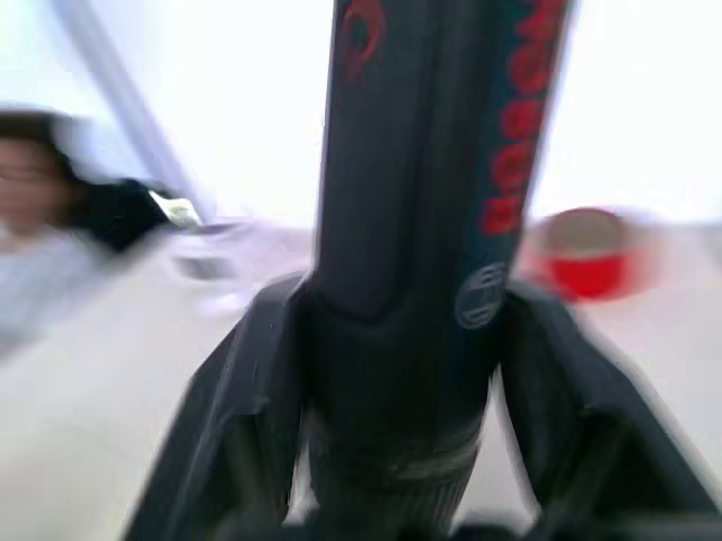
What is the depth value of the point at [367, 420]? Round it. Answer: Close to 8 centimetres.
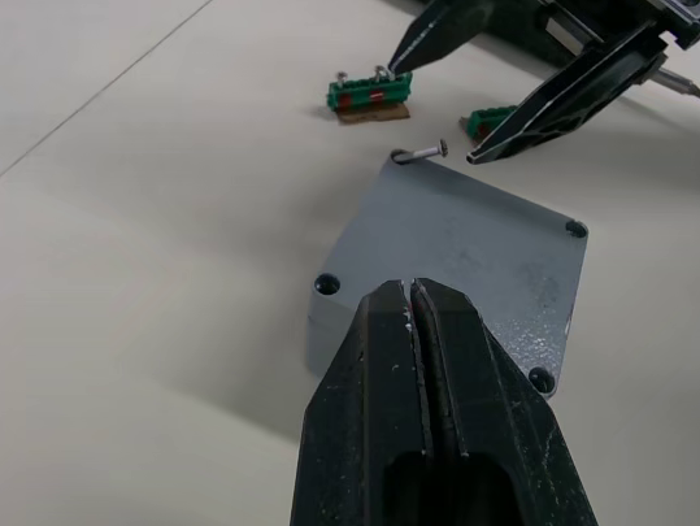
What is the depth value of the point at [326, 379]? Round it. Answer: Close to 7 centimetres.
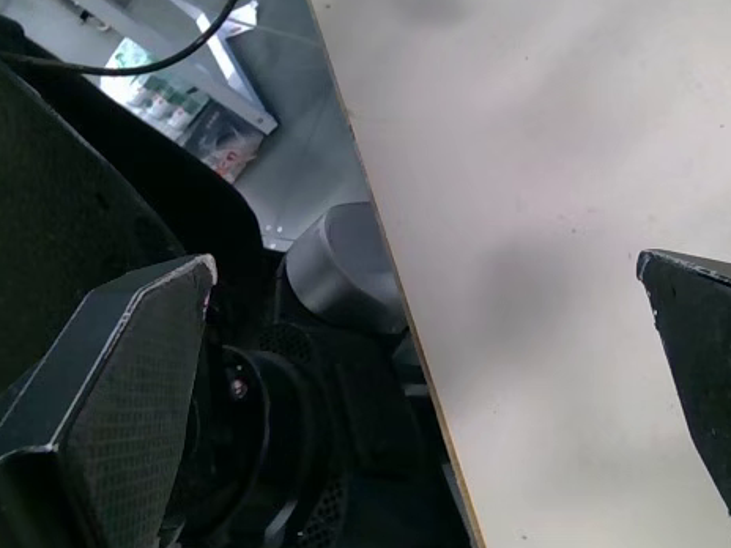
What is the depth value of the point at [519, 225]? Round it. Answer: Close to 19 centimetres.
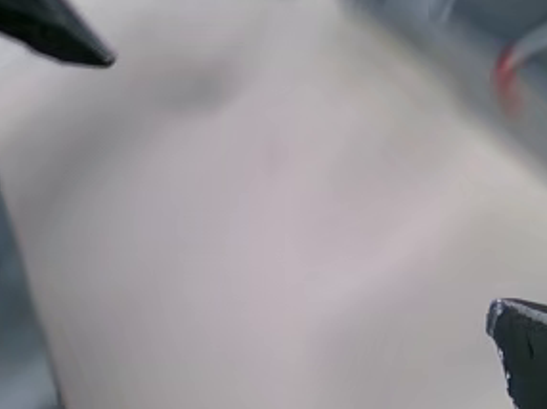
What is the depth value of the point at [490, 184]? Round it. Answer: Close to 22 centimetres.
